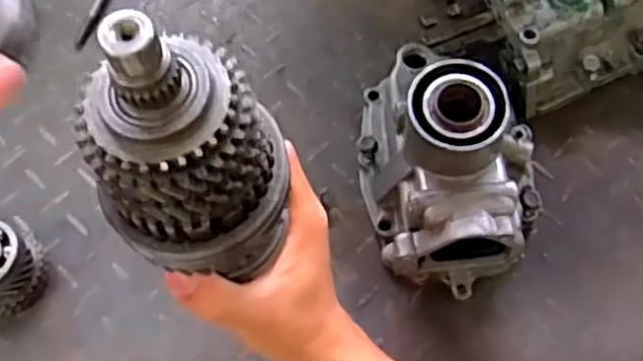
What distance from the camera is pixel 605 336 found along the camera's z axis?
50.0 centimetres

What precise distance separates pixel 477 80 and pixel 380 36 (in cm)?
20.2

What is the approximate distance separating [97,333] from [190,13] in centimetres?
27.9

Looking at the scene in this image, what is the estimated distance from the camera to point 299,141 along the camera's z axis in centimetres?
58.4

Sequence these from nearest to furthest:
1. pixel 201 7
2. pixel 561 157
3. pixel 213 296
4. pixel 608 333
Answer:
pixel 213 296 < pixel 608 333 < pixel 561 157 < pixel 201 7

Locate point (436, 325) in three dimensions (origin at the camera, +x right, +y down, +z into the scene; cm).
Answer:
(8.5, 10.4, 52.6)

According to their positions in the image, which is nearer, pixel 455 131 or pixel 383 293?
pixel 455 131

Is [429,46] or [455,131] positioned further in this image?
[429,46]

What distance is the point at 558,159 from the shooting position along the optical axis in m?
0.564

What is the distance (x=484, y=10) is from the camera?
21.64 inches

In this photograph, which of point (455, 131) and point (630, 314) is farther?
point (630, 314)

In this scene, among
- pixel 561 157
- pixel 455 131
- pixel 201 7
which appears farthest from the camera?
pixel 201 7

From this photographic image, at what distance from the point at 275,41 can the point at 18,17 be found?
0.350 m

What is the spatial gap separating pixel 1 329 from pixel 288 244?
0.274 metres

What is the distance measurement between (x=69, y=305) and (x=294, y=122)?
214mm

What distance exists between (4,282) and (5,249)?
0.074 feet

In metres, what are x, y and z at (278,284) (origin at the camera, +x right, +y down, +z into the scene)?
(-0.021, 0.053, 0.389)

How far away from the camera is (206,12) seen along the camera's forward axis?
0.646 meters

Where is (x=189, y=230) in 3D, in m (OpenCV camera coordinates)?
(-0.052, 0.019, 0.300)

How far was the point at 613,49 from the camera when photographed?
22.67 inches

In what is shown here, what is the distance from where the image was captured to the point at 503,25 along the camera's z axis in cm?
53.1

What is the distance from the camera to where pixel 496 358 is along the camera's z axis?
511 mm

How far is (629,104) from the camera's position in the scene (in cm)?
58.8
